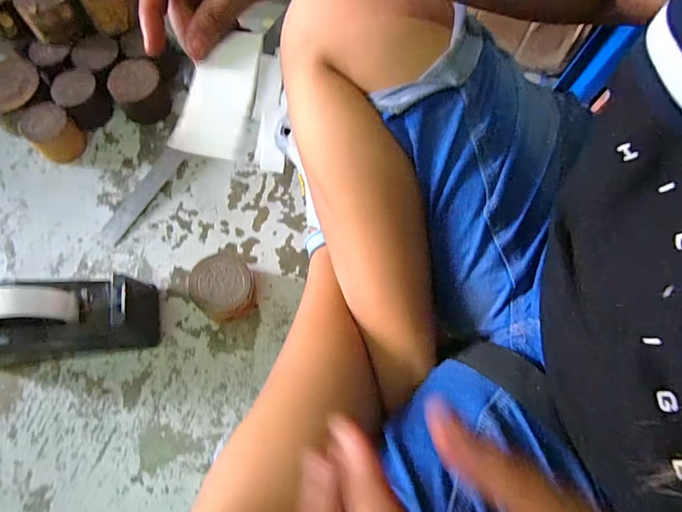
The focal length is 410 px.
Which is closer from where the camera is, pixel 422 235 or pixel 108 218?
pixel 422 235

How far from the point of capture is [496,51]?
0.379m

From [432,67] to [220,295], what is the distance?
302mm

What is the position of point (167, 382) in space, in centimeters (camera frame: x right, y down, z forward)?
(-20.3, 14.7, 45.5)

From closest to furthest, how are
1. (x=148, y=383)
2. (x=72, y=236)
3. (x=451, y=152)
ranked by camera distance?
(x=451, y=152)
(x=148, y=383)
(x=72, y=236)

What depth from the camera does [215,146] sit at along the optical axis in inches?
9.05

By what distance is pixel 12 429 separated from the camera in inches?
16.43

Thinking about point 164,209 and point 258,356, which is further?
point 164,209

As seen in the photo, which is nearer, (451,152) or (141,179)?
(451,152)

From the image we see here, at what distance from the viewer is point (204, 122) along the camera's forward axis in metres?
0.236

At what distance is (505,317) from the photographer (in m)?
0.392

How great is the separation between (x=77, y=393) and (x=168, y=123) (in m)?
0.381

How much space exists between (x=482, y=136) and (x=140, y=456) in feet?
1.533

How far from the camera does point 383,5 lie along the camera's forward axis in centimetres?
33.2

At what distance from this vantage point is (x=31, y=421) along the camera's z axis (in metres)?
0.423

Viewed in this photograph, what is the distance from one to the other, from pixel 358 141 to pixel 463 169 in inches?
3.66

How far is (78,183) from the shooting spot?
0.534 m

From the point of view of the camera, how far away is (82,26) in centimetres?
53.2

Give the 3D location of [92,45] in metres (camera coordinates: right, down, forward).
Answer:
(-0.345, -0.290, 0.548)

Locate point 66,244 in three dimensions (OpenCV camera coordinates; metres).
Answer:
(-0.358, -0.014, 0.502)

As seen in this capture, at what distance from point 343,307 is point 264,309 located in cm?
13.2

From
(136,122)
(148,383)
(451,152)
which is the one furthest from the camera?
(136,122)

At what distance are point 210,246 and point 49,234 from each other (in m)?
0.216
